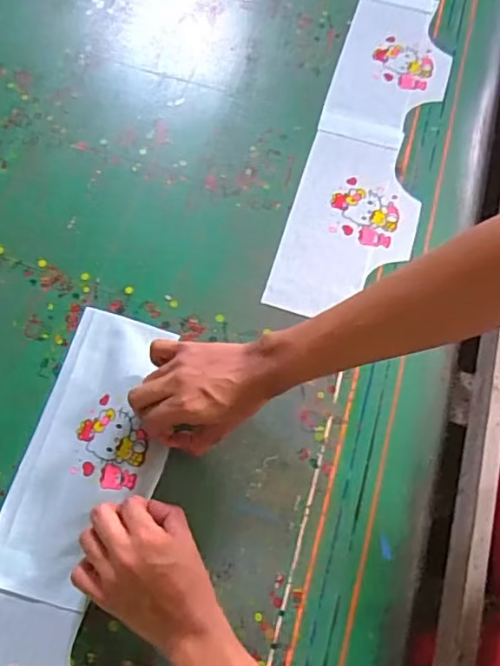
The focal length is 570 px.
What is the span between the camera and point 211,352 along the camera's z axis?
1.861ft

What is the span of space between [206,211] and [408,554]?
17.86 inches

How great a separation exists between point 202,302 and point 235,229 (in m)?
0.113

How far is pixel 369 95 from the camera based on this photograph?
0.833 metres

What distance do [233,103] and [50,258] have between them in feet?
1.133

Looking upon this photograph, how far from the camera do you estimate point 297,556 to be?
1.881ft

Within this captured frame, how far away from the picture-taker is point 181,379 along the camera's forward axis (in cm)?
53.8

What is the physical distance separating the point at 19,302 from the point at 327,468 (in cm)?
39.8

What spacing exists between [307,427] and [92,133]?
486 millimetres

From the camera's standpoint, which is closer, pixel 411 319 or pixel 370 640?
pixel 411 319

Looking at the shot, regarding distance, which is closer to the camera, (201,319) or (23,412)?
(23,412)

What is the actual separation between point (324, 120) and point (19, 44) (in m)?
0.463

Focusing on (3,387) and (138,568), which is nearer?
(138,568)

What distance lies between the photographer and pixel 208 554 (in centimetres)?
56.0

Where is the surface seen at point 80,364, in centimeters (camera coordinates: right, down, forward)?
(-19.3, 3.6, 62.2)

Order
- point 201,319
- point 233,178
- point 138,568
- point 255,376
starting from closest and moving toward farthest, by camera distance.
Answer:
point 138,568
point 255,376
point 201,319
point 233,178

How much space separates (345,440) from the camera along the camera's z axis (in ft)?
2.045

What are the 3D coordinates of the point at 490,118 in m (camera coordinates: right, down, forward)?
(0.330, -0.301, 0.850)

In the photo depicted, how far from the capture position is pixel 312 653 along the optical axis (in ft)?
1.757

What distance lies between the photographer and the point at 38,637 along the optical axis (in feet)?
1.679

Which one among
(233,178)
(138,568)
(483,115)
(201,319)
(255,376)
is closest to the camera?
(138,568)

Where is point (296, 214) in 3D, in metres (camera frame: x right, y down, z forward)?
(0.056, -0.150, 0.735)

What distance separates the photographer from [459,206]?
798 millimetres
